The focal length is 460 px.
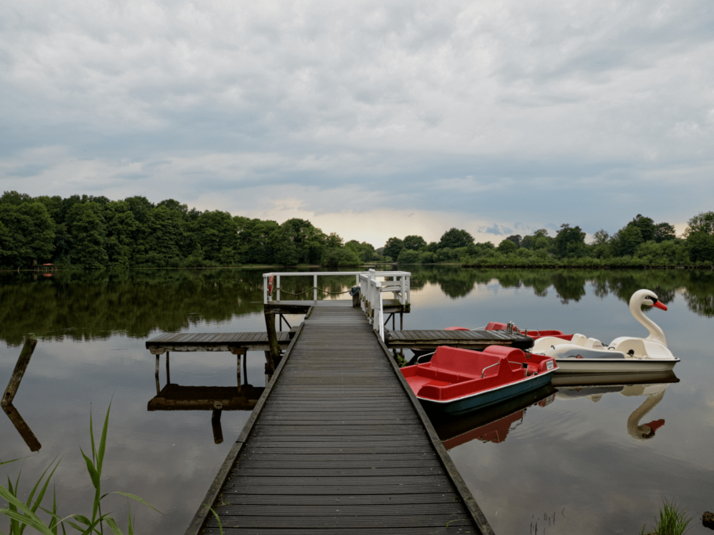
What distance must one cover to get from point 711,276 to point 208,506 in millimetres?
69509

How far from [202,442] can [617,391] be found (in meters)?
10.0

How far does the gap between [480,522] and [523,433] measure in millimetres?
5817

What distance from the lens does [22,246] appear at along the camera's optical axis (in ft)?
217

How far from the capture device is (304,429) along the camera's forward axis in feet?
17.4

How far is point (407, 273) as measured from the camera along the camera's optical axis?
14348mm

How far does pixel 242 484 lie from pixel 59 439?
20.7 feet

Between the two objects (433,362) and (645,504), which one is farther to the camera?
(433,362)

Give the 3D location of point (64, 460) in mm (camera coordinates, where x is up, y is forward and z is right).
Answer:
(-3164, 7452, -4774)

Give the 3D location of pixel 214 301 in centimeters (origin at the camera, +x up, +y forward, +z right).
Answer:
(-220, 2979, -926)

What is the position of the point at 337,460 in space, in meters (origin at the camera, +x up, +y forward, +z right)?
(-1.91, 4.54, -0.19)

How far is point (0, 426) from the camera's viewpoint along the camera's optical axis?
352 inches

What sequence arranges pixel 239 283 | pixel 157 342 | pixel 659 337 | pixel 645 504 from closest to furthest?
pixel 645 504, pixel 157 342, pixel 659 337, pixel 239 283

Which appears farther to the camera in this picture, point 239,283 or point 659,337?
point 239,283

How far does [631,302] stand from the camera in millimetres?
14391

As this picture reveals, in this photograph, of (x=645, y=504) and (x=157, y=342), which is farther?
(x=157, y=342)

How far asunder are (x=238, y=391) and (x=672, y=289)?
4009cm

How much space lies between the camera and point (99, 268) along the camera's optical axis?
7345cm

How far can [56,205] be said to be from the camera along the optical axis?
78044 mm

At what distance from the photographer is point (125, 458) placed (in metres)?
7.47

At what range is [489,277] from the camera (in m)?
61.3

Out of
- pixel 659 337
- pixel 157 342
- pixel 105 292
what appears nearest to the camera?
pixel 157 342

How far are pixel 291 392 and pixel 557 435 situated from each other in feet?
17.2
